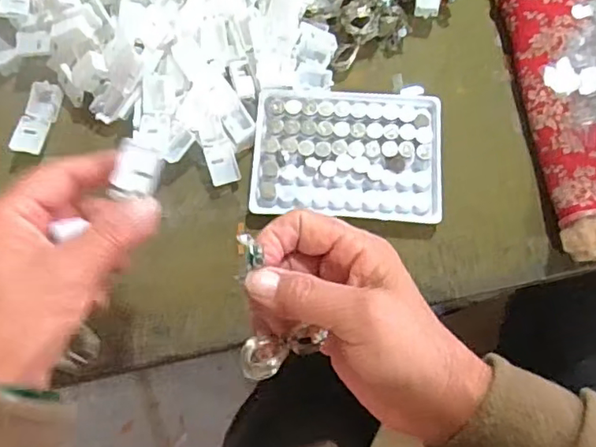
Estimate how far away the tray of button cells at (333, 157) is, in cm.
40.0
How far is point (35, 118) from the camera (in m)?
0.390
